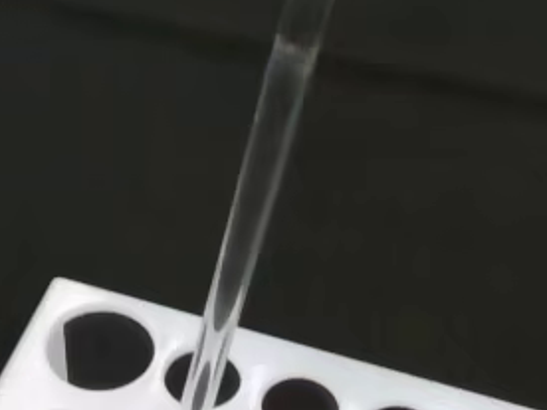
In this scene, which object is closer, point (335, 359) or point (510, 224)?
point (335, 359)

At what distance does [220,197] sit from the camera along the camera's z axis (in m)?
0.507

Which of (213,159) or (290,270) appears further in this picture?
(213,159)

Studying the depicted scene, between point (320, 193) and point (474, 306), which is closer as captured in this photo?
point (474, 306)

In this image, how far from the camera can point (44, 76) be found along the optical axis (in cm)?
55.2

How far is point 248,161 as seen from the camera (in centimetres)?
24.5

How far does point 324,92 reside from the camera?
55.9cm

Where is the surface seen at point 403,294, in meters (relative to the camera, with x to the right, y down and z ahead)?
(0.051, 0.035, 0.479)

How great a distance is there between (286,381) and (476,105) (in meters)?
0.253

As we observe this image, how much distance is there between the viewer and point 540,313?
1.565 ft

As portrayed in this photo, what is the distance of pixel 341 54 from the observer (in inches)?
22.75

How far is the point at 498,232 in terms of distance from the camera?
1.659 feet

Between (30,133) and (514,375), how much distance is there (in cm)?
22.7

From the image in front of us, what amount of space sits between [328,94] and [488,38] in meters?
0.090

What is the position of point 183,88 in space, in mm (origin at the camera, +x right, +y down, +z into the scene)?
(-41, -53, 554)

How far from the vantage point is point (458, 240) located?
0.501m

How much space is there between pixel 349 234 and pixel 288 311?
4.9 centimetres
